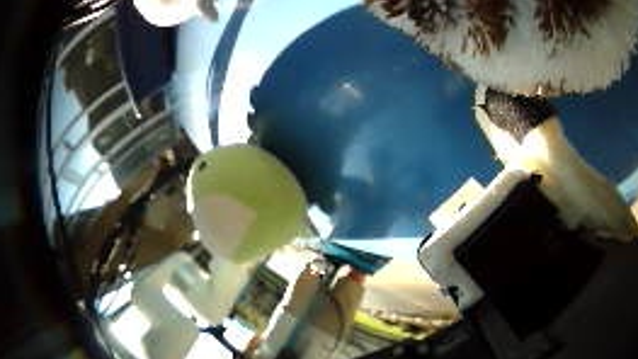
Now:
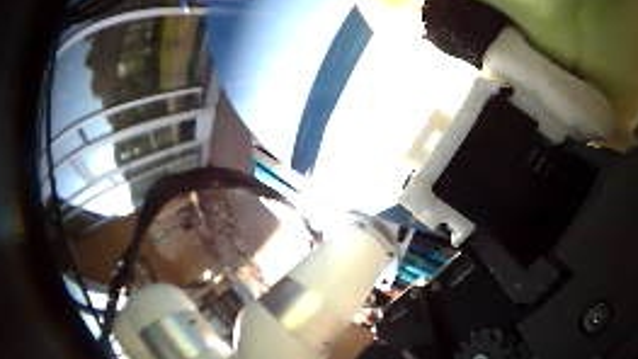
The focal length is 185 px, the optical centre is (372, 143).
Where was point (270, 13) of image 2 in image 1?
[185, 94]
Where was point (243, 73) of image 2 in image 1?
[185, 119]
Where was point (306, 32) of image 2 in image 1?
[205, 120]
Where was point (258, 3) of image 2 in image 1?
[176, 81]
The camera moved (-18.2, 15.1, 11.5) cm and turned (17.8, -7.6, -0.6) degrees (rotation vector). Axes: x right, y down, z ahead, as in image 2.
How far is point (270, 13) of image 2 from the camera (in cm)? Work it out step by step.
In image 1: (185, 94)
Lens distortion: too large to triangulate
Estimated depth ≈ 17.9 cm
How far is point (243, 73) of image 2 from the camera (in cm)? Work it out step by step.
In image 1: (185, 119)
Lens distortion: too large to triangulate
Estimated depth ≈ 24.0 cm
